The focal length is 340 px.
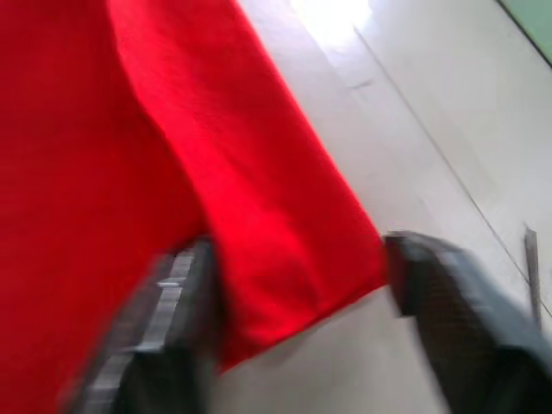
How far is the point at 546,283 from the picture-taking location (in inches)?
5.55

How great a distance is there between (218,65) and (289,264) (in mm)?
78

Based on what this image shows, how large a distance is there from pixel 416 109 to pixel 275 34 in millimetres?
76

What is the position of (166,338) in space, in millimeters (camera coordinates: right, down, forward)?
(-19, 23, 57)

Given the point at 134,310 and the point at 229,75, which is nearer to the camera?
the point at 134,310

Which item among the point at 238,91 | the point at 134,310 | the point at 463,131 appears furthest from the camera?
the point at 463,131

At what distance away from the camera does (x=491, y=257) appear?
13.9cm

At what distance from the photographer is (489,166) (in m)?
0.165

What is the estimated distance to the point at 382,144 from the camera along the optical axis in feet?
0.471

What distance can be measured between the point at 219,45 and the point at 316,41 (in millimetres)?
52

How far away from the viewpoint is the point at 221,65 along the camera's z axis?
0.409ft

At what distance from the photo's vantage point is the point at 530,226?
0.155m

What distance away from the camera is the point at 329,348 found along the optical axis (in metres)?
0.095

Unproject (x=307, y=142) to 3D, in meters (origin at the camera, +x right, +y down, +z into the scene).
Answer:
(0.011, -0.022, 0.118)

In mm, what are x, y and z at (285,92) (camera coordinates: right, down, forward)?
(4, -42, 126)

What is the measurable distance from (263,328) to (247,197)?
3.8 cm

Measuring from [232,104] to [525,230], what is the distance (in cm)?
14.2

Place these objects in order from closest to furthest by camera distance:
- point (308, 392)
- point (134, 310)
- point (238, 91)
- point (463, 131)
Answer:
point (134, 310)
point (308, 392)
point (238, 91)
point (463, 131)

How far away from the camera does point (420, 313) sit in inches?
3.31

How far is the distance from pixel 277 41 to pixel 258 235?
0.094 metres

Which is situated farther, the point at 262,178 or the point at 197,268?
the point at 262,178

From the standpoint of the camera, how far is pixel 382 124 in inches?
5.89

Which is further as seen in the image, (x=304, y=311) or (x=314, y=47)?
(x=314, y=47)
